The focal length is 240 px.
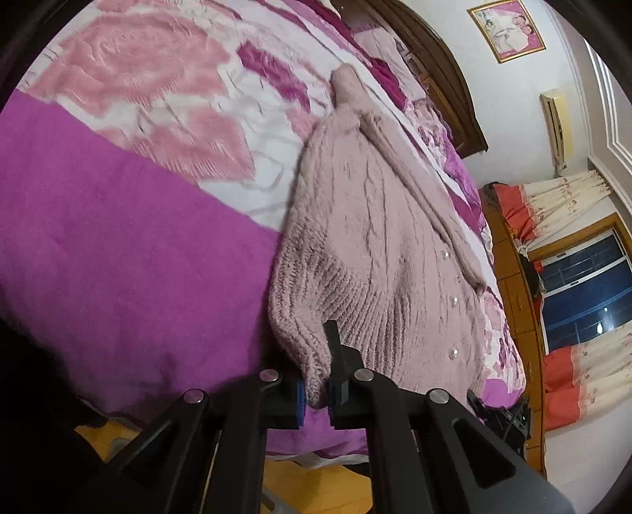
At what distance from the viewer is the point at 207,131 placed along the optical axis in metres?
0.092

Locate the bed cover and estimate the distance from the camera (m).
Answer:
[119, 257], 0.062 m

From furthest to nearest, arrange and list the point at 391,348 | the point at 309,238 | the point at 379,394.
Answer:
the point at 391,348
the point at 309,238
the point at 379,394

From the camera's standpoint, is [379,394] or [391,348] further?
[391,348]

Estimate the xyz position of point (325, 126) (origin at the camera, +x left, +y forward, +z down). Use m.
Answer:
(-0.007, 0.164, -0.106)

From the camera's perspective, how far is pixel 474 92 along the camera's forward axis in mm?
1367

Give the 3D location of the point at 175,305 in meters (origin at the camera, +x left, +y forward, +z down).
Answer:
(0.050, 0.075, 0.014)

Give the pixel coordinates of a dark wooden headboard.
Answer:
(435, 71)

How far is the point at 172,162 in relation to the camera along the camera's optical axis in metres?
0.078

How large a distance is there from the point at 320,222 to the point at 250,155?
0.049 meters

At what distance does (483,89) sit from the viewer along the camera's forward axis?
4.289ft

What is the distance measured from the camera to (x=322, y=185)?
0.136m

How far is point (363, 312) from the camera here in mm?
129

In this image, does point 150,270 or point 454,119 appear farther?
point 454,119

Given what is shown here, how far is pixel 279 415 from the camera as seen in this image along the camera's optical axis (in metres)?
0.066

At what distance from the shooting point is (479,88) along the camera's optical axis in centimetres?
132.4

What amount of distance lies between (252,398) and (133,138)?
0.351 feet

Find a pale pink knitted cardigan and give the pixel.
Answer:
(375,245)

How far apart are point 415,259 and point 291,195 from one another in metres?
0.130

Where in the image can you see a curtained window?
[581, 293]

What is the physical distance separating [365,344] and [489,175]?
110.92 inches
